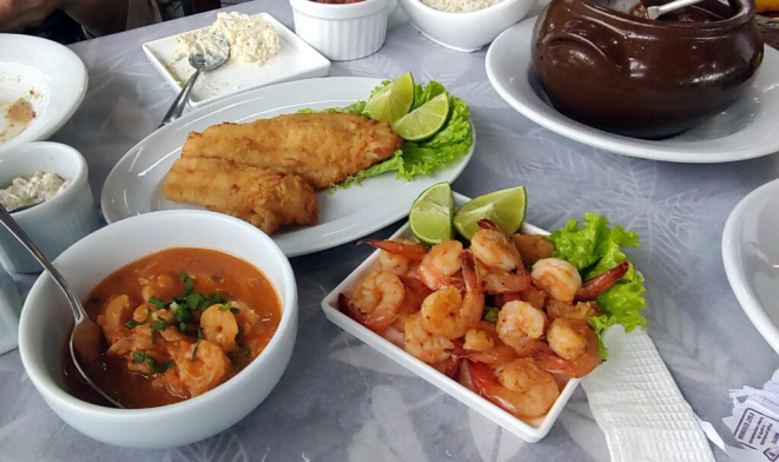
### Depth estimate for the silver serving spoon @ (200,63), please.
Close to 30.7 inches.

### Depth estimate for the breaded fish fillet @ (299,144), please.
Close to 26.2 inches.

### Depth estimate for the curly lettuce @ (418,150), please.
Close to 26.7 inches.

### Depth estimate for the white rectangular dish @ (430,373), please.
Close to 20.0 inches.

